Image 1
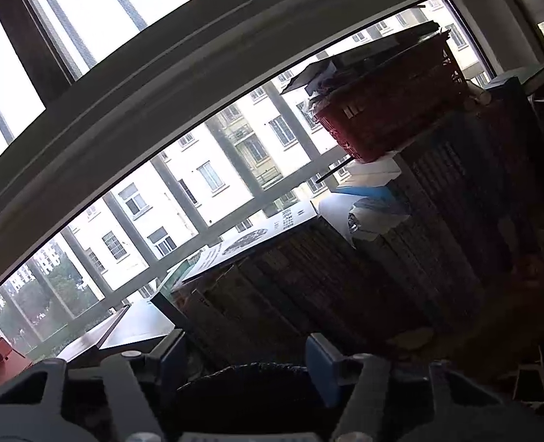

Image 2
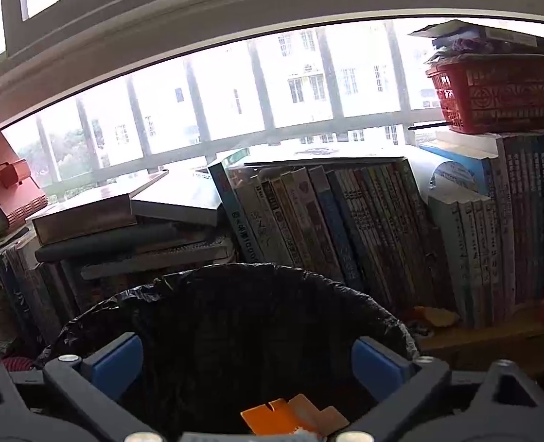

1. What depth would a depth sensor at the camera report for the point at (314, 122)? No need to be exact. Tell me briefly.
It's roughly 604 mm from the lens.
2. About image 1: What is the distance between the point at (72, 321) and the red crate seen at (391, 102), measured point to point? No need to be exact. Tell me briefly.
Close to 709 mm.
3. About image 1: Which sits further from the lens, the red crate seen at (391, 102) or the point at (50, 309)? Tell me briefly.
The point at (50, 309) lies farther out.
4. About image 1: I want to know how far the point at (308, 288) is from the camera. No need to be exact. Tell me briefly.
Its depth is about 430 mm.
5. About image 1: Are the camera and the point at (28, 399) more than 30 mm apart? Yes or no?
Yes
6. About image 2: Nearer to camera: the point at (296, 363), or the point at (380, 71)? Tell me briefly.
The point at (296, 363), it seems.
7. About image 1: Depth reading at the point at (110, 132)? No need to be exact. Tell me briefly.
The point at (110, 132) sits about 500 mm away.
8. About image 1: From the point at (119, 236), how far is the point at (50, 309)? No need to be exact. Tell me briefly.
Just about 243 mm.
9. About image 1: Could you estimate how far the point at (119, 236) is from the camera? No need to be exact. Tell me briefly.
639 mm, roughly.
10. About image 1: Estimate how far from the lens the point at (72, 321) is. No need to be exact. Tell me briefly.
I'd estimate 659 mm.
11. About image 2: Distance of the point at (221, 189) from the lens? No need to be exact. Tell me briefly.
390 mm.
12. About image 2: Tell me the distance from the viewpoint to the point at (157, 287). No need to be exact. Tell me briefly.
About 306 mm.
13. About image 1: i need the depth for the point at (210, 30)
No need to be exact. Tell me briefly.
Maybe 461 mm.
